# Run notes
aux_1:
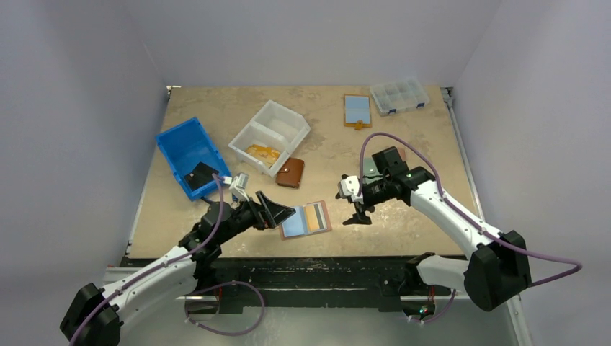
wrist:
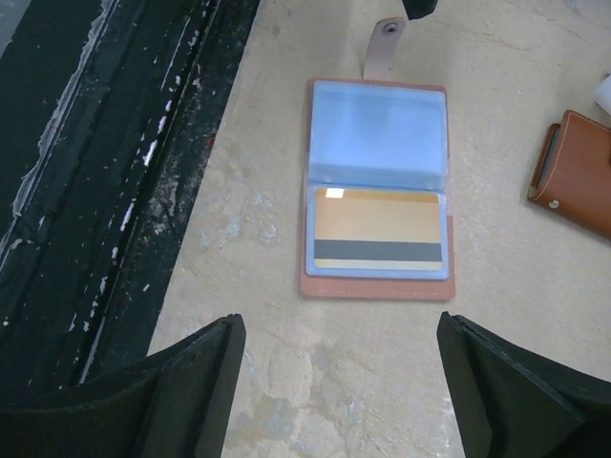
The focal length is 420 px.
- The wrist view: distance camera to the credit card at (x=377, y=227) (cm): 27.4
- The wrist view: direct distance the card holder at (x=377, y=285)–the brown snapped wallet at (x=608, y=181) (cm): 18.7
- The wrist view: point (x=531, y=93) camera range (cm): 31.5
